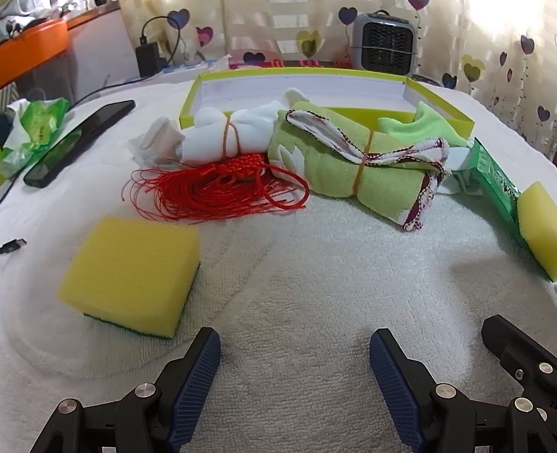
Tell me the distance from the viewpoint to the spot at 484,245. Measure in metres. 0.155
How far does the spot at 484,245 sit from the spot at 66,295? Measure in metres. 0.241
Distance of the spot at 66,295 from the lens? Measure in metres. 0.102
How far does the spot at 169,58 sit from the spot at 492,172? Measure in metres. 0.604
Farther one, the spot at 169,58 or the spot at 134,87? spot at 169,58
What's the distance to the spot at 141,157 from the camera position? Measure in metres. 0.212
